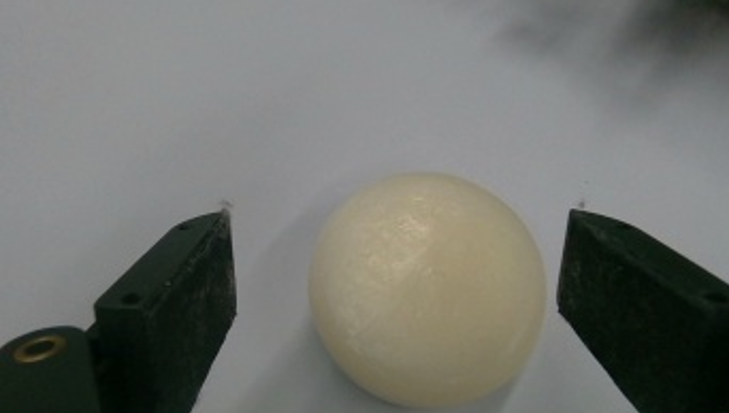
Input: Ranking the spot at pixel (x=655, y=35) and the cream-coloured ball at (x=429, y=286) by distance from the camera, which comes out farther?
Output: It's the spot at pixel (x=655, y=35).
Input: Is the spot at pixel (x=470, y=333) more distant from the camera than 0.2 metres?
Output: nope
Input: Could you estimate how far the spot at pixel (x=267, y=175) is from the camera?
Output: I'd say 0.179 metres.
